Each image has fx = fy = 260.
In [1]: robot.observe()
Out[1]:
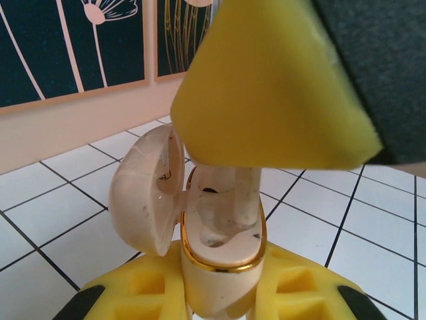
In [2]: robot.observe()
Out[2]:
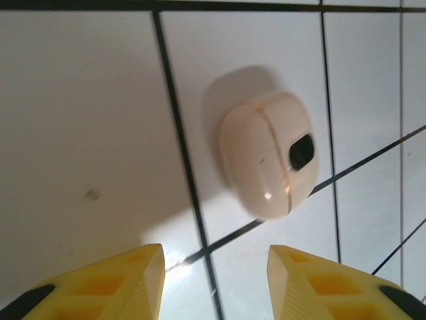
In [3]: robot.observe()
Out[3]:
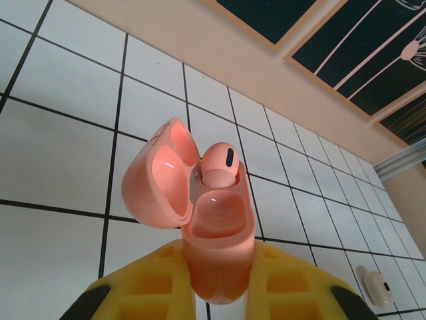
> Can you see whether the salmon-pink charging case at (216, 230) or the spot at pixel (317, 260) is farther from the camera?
the spot at pixel (317, 260)
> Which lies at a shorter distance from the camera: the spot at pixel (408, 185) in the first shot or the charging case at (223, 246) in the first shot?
the charging case at (223, 246) in the first shot
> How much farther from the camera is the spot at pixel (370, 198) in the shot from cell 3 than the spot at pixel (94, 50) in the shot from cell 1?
0.159 m
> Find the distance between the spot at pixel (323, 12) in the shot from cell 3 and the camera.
about 0.417 m
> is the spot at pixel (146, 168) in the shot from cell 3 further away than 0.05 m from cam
yes
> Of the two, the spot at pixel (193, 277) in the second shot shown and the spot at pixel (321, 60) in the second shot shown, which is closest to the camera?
the spot at pixel (193, 277) in the second shot shown
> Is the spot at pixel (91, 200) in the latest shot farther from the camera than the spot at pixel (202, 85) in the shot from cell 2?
yes
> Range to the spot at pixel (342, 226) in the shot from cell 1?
about 0.409 m
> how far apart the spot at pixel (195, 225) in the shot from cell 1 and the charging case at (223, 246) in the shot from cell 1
about 0.010 m
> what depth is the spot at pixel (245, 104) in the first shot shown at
about 0.043 m
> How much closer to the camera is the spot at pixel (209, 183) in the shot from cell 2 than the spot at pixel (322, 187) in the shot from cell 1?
0.386 m
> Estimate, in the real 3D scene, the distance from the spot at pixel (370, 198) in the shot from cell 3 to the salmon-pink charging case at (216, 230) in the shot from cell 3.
about 0.712 m
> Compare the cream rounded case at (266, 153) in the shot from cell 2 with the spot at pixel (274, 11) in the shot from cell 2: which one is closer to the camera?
the cream rounded case at (266, 153) in the shot from cell 2
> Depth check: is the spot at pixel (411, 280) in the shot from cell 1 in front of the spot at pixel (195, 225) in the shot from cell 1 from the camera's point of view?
no
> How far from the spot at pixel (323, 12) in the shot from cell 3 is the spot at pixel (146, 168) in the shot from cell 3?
about 0.468 m
